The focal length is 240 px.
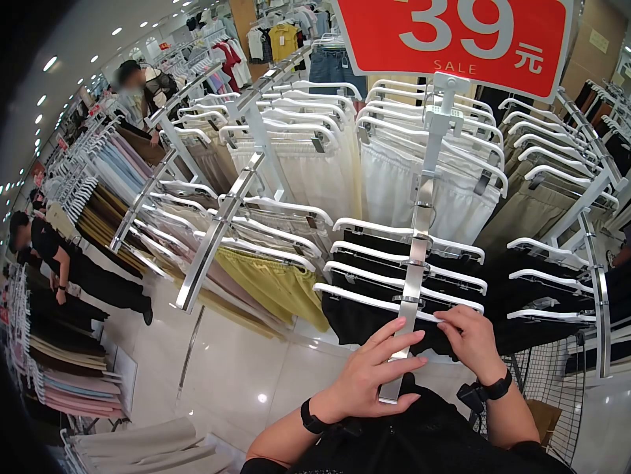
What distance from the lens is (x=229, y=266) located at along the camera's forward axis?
0.778 meters

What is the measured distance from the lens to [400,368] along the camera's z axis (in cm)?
26.1

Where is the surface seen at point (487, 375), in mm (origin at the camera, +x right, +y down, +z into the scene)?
(273, 232, 275)

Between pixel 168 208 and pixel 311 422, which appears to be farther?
pixel 168 208

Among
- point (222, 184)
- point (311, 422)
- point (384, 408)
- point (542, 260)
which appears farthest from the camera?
point (222, 184)

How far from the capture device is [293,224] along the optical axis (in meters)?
0.659

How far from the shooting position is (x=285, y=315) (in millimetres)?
1366

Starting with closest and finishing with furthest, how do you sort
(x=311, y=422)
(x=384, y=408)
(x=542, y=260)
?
(x=384, y=408) < (x=311, y=422) < (x=542, y=260)

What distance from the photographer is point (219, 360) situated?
143.7 cm

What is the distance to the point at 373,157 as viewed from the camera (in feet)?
1.813

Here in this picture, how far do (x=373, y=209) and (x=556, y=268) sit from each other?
1.953 ft

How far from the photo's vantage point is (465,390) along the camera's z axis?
296mm

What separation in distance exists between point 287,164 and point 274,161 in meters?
0.040

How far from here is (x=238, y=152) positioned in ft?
2.157

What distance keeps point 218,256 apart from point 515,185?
2.800 ft

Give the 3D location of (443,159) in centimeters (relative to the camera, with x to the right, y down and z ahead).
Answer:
(28.5, -18.0, 47.8)

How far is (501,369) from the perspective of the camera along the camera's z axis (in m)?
0.269

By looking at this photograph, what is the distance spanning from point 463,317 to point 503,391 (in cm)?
16.5

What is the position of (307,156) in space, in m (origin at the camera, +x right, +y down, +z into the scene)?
(-0.025, -0.200, 0.584)

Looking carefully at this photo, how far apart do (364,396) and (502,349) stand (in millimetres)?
763

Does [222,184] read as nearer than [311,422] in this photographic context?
No

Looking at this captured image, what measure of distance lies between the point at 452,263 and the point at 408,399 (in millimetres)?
369

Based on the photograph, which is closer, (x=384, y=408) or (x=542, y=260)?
(x=384, y=408)
